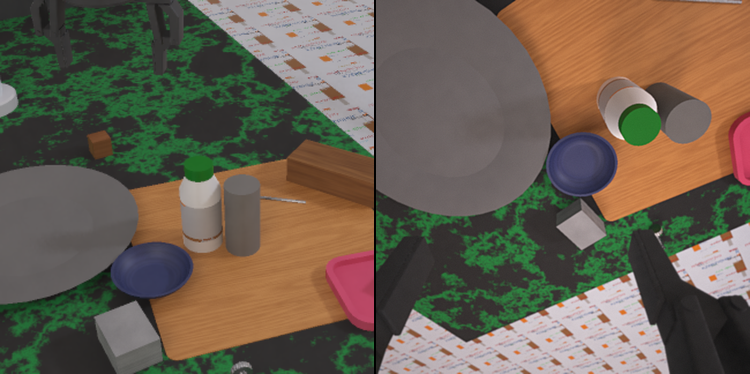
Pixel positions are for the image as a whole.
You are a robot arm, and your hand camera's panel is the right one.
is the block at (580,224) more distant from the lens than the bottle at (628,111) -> yes
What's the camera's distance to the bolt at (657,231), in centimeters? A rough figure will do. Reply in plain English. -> The bolt at (657,231) is at a depth of 36 cm.
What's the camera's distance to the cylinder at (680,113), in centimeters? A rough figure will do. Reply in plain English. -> The cylinder at (680,113) appears at a camera distance of 21 cm.
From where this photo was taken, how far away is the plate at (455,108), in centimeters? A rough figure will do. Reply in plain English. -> The plate at (455,108) appears at a camera distance of 28 cm.
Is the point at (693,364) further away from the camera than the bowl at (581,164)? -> no
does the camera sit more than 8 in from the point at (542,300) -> yes
